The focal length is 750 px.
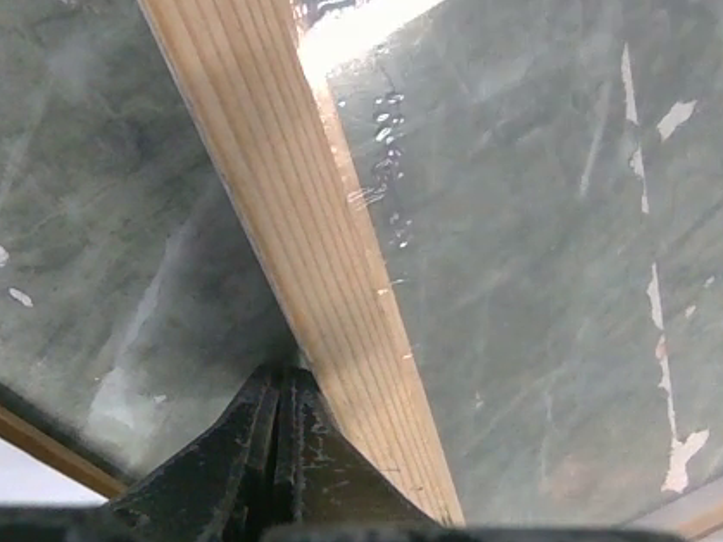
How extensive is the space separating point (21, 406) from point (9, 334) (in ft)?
0.06

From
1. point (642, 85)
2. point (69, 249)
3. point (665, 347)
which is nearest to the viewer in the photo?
point (69, 249)

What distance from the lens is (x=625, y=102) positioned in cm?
14.2

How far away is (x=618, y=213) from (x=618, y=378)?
5.6 cm

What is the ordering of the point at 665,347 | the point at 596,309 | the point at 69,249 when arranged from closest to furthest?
the point at 69,249 → the point at 596,309 → the point at 665,347

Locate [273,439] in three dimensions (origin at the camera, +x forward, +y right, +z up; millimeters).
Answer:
(105, -13, -24)

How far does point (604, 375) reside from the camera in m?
0.19

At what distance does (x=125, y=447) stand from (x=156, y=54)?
8.1cm

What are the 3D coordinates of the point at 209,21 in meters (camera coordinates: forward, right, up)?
(0.098, -0.020, 0.033)

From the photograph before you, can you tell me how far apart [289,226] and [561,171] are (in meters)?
0.06

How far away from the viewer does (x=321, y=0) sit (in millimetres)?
108

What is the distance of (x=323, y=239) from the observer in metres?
0.13

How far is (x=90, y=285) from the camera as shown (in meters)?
0.12

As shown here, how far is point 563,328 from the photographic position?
0.18 metres

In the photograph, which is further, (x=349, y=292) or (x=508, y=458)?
(x=508, y=458)

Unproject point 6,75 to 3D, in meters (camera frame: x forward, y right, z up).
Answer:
(0.098, -0.048, 0.026)

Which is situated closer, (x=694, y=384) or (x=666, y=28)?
(x=666, y=28)

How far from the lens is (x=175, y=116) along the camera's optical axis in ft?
0.36

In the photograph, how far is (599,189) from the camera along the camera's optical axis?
15.3 cm

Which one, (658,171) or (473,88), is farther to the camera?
(658,171)

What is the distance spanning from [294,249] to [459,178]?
1.38 inches

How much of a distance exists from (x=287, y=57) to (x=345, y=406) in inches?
2.81

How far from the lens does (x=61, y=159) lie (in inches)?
4.24
